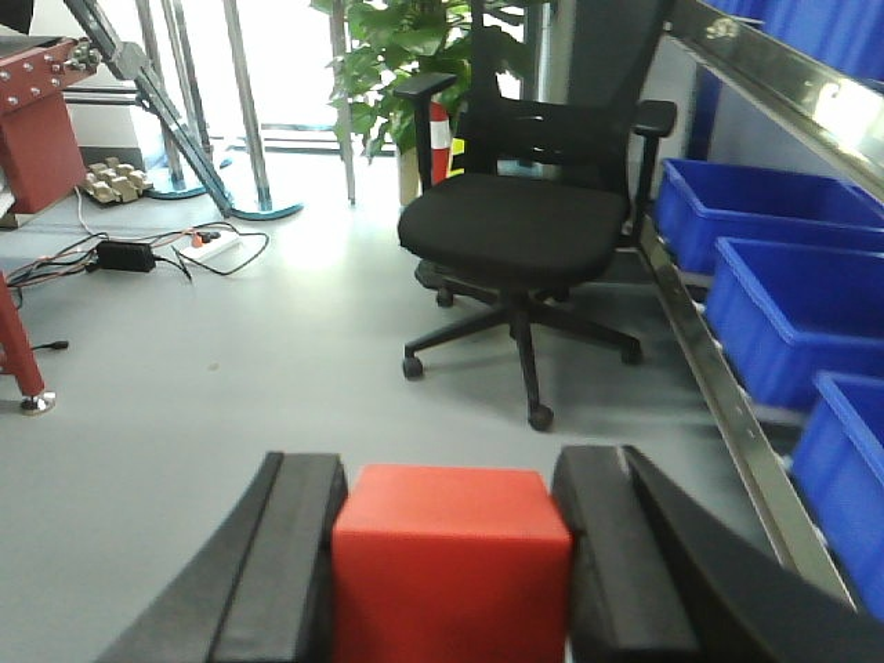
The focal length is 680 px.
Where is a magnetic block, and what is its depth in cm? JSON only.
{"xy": [452, 555], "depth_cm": 8.9}
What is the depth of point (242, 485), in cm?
144.9
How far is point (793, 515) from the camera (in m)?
0.96
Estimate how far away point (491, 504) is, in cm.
9.7
